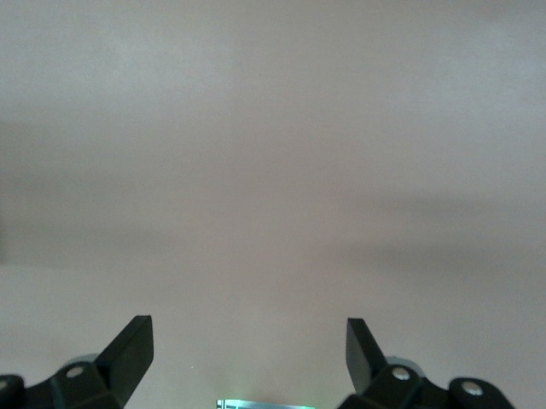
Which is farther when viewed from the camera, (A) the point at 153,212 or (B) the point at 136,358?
(A) the point at 153,212

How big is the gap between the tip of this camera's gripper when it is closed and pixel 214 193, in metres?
0.395

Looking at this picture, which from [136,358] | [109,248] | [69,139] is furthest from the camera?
[109,248]

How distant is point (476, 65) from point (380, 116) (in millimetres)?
150

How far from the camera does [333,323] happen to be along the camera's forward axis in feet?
1.927

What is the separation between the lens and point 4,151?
0.543 metres

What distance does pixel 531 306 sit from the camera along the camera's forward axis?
0.558 metres

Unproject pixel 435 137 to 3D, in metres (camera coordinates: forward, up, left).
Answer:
(0.500, 0.104, -0.244)

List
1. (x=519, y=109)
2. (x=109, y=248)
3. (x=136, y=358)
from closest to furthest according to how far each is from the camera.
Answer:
(x=136, y=358)
(x=519, y=109)
(x=109, y=248)

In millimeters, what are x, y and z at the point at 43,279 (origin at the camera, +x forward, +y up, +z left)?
(599, -134, 424)

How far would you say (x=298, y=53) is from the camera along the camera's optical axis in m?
0.482

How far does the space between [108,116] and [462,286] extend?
25.47 inches

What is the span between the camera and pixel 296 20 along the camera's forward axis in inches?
18.54

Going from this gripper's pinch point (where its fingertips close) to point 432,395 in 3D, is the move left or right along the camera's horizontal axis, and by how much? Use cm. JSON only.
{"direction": "right", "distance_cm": 5.9}

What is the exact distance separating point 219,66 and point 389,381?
0.485 metres

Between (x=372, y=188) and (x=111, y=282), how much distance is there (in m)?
0.485

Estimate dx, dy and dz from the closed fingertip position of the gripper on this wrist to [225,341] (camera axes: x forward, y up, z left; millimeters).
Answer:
(446, -192, 81)

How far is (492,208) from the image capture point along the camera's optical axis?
521 mm

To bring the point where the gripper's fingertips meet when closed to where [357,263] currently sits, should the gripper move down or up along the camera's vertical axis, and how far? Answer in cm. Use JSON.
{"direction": "down", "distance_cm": 3.8}

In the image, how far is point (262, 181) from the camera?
53.1 cm

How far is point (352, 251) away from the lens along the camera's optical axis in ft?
1.811

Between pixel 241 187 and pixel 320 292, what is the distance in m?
0.227

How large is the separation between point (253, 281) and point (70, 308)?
0.353m

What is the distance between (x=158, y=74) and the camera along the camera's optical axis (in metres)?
0.500

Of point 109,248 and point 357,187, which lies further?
point 109,248

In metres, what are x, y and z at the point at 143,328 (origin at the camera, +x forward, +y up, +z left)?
(0.140, -0.052, 0.056)

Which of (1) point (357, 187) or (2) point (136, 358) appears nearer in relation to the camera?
(2) point (136, 358)
